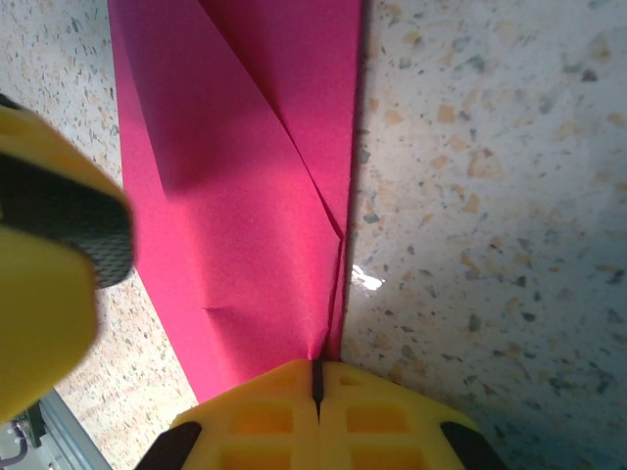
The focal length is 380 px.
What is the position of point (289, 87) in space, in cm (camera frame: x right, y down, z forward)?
(-0.5, -3.0, 7.5)

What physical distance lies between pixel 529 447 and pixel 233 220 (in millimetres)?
77

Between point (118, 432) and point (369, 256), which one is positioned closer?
point (369, 256)

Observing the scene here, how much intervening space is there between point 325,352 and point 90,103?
123 mm

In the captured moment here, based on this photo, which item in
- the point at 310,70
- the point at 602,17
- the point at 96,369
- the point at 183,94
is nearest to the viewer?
the point at 602,17

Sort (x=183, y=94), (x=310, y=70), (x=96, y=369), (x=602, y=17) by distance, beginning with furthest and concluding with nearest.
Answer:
1. (x=96, y=369)
2. (x=183, y=94)
3. (x=310, y=70)
4. (x=602, y=17)

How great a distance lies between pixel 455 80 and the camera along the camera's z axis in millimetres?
58

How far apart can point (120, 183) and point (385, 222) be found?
108 mm

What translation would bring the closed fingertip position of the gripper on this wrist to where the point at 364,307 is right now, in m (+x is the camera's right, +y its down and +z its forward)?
(0.009, -0.020, -0.012)

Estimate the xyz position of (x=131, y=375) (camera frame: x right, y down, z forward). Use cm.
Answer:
(-8.7, 6.5, 18.1)

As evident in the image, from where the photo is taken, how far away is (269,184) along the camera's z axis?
0.085 meters

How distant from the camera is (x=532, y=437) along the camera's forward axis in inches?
2.54

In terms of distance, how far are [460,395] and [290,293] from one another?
0.138 feet

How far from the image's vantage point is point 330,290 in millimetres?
84

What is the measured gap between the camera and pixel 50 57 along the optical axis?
150 millimetres

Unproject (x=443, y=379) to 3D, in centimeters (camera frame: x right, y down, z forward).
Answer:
(2.5, 2.7, 7.3)

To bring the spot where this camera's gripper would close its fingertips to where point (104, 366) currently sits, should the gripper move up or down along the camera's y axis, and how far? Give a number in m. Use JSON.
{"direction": "down", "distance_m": 0.034}

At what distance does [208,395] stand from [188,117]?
0.094 m

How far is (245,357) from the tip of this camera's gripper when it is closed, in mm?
27

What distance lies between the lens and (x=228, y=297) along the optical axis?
106mm

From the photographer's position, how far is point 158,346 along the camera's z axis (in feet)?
0.501

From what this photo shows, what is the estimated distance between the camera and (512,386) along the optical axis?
0.065 meters

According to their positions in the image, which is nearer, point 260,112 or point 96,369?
point 260,112

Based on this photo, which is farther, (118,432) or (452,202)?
(118,432)

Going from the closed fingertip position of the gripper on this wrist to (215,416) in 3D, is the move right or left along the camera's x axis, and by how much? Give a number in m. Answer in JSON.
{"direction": "left", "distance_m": 0.018}

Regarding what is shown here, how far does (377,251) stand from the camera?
75 millimetres

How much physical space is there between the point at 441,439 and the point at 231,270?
0.065 m
